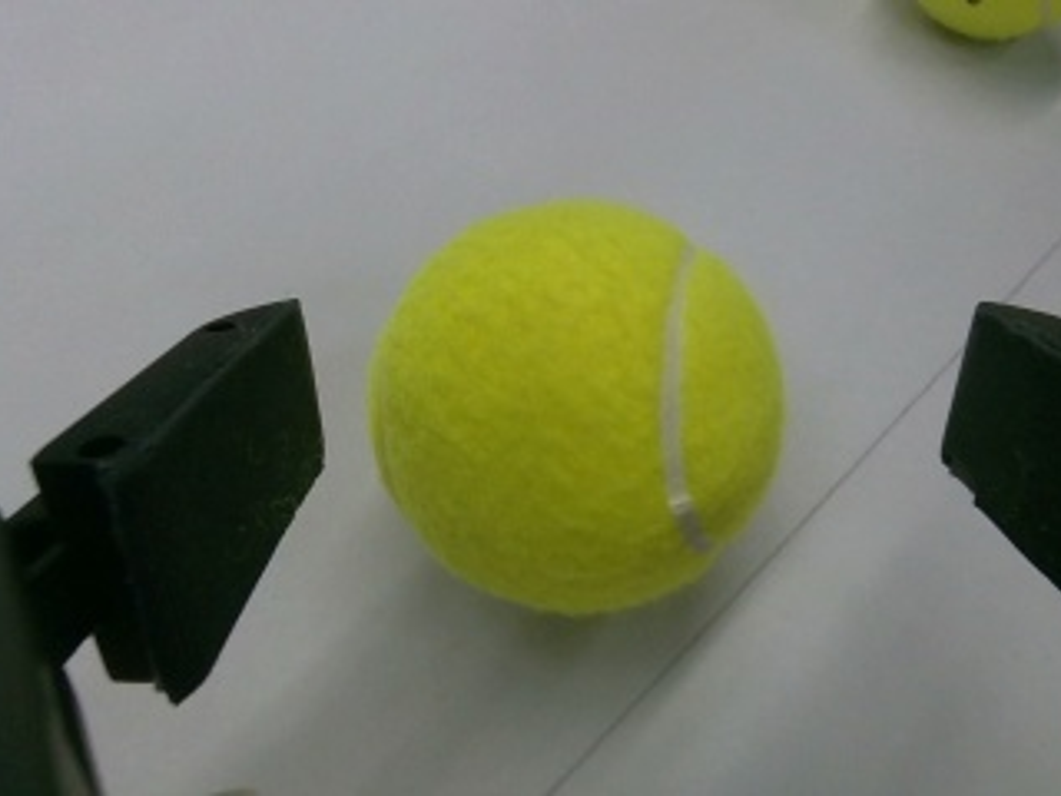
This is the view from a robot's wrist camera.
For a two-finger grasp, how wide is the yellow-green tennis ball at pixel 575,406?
5.9 centimeters

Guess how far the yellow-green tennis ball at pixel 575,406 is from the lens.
8.9 centimeters

